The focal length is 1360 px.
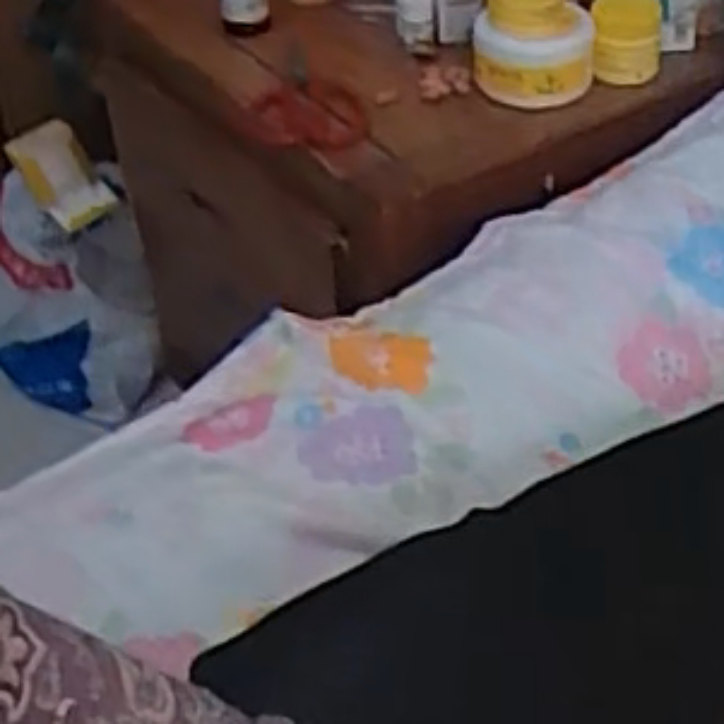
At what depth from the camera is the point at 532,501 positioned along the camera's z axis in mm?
656

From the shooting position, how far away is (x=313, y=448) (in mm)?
797

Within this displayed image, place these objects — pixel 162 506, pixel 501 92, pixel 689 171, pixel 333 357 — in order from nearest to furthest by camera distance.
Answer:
pixel 162 506, pixel 333 357, pixel 689 171, pixel 501 92

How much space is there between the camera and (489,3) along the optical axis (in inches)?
41.98

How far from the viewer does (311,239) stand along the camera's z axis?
43.35 inches

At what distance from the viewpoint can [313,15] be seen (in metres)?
1.217

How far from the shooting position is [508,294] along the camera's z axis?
2.907 ft

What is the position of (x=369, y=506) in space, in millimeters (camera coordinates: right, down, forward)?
(4, 79, 747)

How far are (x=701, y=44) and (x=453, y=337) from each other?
459 millimetres

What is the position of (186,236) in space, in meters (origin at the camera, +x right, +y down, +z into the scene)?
(-0.167, -0.120, 1.319)

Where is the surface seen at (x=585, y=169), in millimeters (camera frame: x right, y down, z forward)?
(173, -149, 1043)

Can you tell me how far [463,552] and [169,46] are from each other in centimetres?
75.0

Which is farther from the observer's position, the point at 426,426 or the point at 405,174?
the point at 405,174

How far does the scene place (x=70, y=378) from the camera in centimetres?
157.7

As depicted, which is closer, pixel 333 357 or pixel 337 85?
pixel 333 357

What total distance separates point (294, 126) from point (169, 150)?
0.699 feet

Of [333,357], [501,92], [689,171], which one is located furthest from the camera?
[501,92]

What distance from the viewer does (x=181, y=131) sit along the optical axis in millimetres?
1240

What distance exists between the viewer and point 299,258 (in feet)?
3.761

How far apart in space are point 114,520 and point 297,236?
1.330 feet

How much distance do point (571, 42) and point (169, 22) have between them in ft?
1.310

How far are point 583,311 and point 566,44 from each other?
288mm

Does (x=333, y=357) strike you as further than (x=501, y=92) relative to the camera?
No
